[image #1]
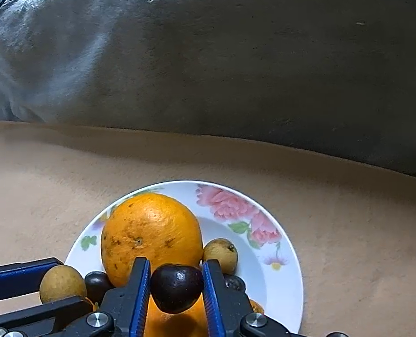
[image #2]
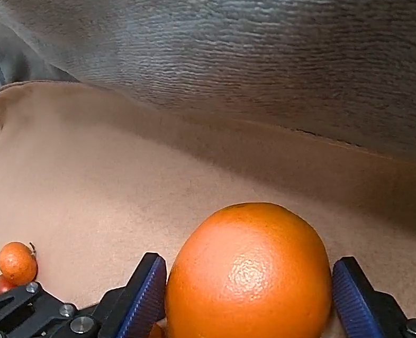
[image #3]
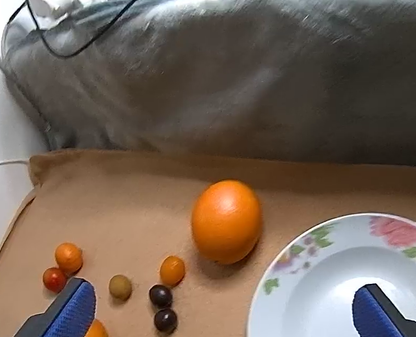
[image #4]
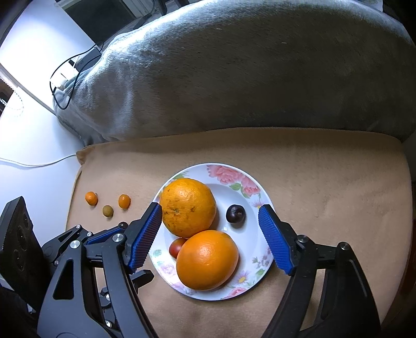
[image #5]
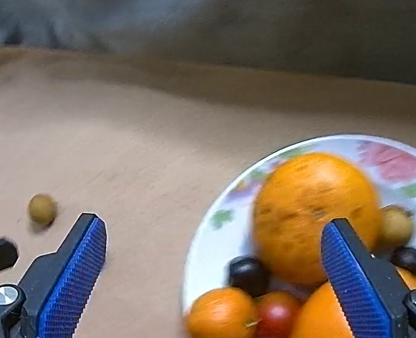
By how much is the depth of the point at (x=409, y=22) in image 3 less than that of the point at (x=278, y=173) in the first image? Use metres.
0.079
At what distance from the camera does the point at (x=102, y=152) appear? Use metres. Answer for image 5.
0.322
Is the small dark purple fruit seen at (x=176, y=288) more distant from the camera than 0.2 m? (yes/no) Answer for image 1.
No.
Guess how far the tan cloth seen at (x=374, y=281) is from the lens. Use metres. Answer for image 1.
0.179
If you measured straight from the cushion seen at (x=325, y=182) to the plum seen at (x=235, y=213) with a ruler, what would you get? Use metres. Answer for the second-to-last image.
0.126
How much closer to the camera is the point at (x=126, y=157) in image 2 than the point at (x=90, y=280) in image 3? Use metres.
0.128
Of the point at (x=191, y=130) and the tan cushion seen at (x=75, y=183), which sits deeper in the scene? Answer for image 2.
tan cushion seen at (x=75, y=183)
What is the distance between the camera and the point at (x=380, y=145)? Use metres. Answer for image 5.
0.222
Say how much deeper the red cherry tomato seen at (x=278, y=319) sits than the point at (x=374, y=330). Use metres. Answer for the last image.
0.113
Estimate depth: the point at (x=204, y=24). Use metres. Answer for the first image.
0.174
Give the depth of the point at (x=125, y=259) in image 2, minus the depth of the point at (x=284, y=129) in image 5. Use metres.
-0.086
